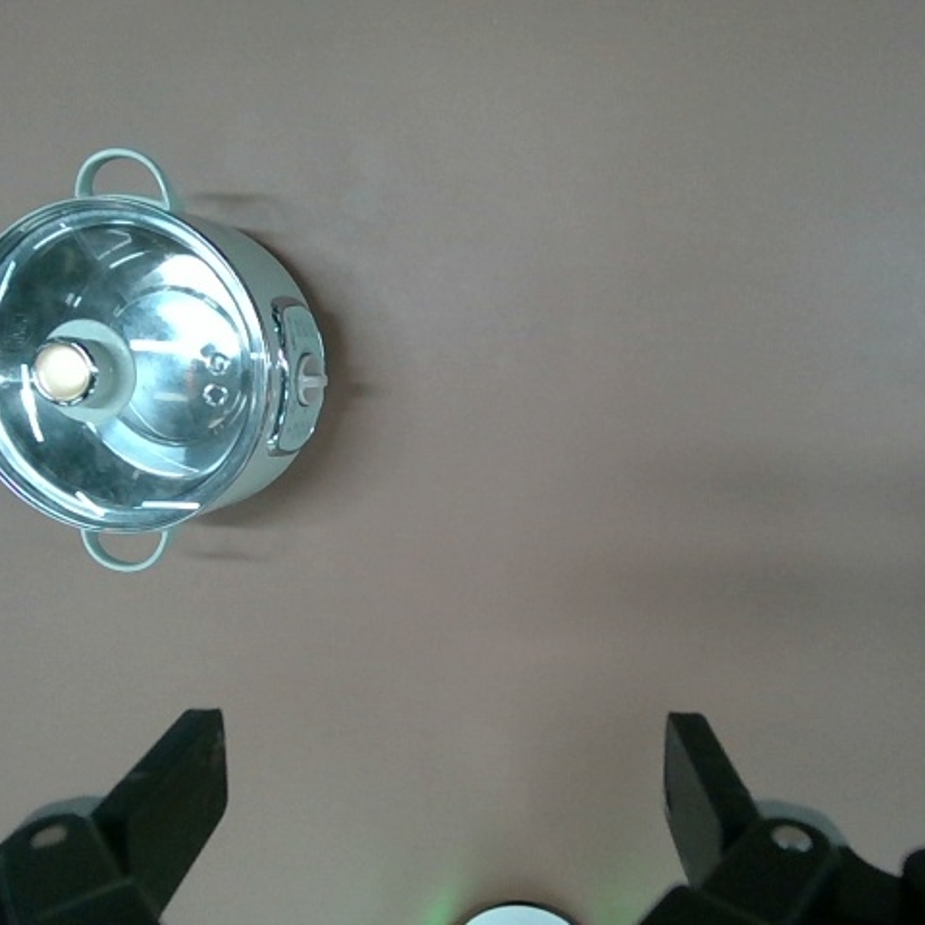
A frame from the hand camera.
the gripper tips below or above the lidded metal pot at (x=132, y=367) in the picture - Below.
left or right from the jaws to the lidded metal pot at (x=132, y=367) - Left.
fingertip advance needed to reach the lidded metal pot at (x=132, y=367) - 35.4 centimeters.
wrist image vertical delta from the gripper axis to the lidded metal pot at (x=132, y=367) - Up 10.3 centimeters.
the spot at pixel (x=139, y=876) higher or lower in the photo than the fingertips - Lower.
